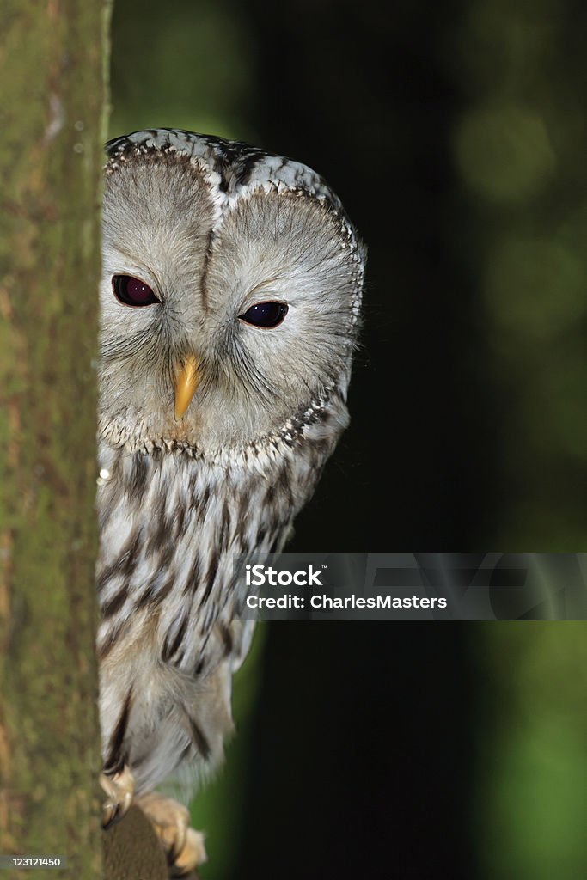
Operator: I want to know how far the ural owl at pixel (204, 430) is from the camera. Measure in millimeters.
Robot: It's 607mm away.
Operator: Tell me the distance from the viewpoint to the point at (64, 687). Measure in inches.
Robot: It's 14.8in away.
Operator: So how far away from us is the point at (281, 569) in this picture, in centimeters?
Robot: 68.7cm, roughly.
